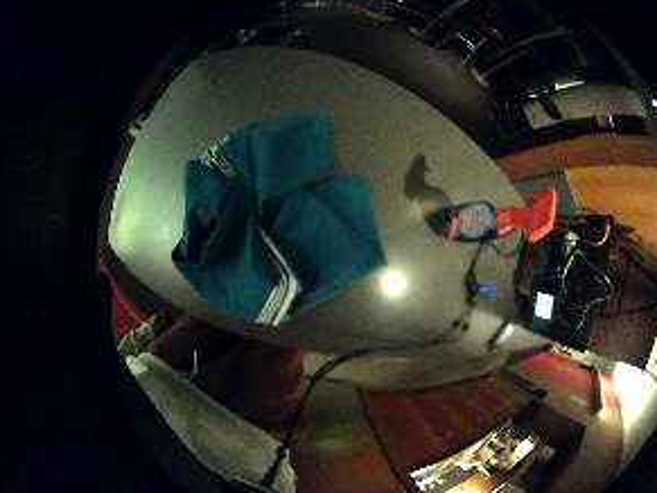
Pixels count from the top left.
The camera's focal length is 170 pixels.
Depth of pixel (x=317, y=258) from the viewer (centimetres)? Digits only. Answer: 30.7
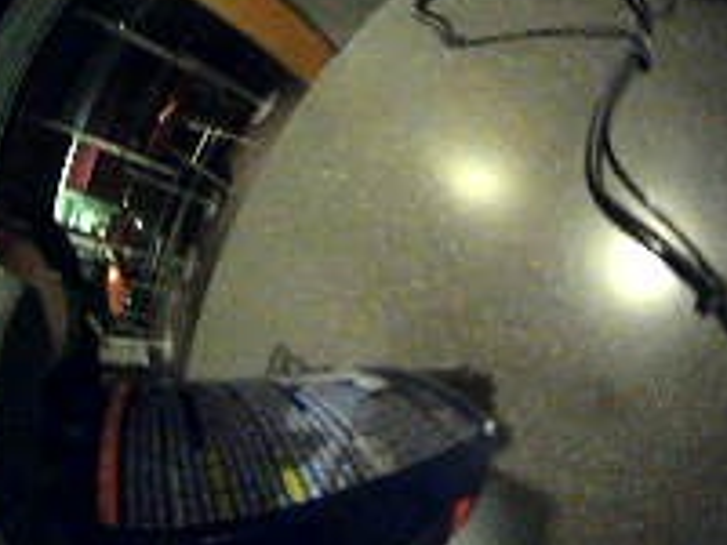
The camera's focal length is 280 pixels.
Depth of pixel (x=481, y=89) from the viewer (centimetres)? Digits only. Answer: 14.4
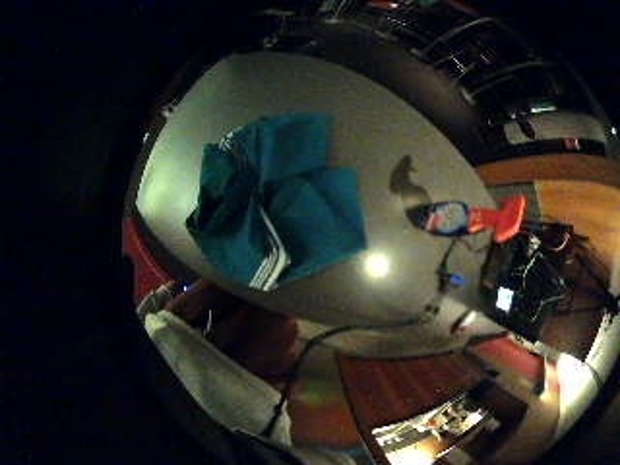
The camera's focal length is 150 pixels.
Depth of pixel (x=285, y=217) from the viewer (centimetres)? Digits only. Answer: 27.8
